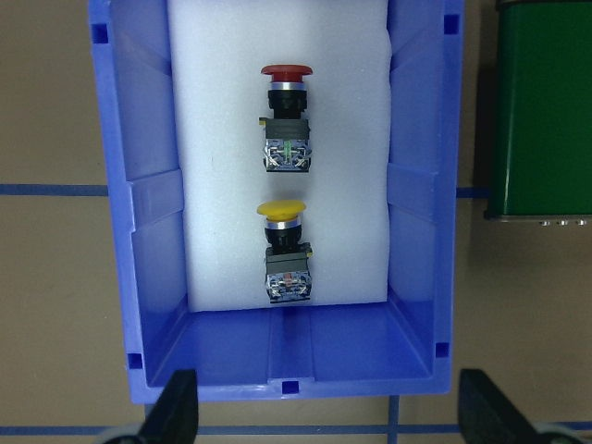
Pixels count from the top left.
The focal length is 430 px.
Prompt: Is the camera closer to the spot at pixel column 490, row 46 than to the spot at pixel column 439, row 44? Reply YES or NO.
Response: NO

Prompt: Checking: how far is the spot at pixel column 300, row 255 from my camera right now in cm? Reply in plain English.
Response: It's 33.6 centimeters away.

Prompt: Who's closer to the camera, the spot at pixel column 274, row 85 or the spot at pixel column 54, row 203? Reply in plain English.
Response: The spot at pixel column 274, row 85.

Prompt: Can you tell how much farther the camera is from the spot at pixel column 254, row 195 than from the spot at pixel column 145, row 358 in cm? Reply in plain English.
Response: Something like 8.5 centimeters.

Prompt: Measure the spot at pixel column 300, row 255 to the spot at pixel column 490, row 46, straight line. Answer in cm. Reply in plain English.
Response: Estimated: 24.1 centimeters.

